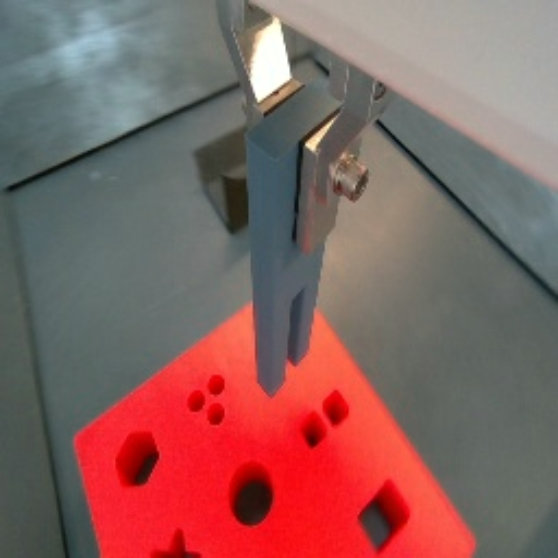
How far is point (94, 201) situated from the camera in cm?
48.4

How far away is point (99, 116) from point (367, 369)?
0.485m

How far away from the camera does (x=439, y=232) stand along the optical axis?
0.450 m

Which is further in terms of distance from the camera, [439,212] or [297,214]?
[439,212]

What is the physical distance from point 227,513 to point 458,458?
0.220m

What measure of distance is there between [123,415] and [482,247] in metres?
0.443

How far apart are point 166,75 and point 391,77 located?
1.872 feet

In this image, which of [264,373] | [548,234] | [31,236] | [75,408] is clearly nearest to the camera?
[264,373]

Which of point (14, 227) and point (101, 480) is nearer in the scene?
point (101, 480)

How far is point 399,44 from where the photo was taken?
6.7 centimetres

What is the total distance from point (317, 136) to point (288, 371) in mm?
213

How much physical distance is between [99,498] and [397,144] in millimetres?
515

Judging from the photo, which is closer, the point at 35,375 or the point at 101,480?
the point at 101,480

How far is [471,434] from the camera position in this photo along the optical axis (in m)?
0.330

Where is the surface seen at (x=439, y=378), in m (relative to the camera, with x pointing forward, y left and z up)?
(0.357, -0.176, -0.076)

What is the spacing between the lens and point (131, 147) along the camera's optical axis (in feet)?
1.765

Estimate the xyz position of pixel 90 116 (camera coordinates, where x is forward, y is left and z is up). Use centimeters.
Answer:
(52.4, 28.2, 19.2)

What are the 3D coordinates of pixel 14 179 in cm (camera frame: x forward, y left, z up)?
(49.9, 38.1, 11.3)

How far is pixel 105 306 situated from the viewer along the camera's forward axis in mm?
403

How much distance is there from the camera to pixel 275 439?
28.2 cm

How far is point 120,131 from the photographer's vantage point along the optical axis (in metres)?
0.545

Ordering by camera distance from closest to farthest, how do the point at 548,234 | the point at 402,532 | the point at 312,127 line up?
the point at 312,127 → the point at 402,532 → the point at 548,234

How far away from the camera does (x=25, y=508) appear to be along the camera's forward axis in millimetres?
281
